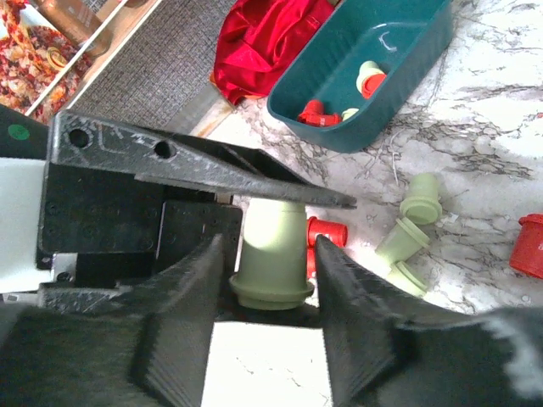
camera to pixel [47, 88] distance pls
Use cm. Digits only.
46.1
camera to pixel [382, 354] distance pls
Use cm. Digits only.
6.2
camera to pixel [153, 270] distance pls
Use cm. Digits only.
16.7
camera to pixel [255, 199] distance pls
Use cm. Digits only.
14.0
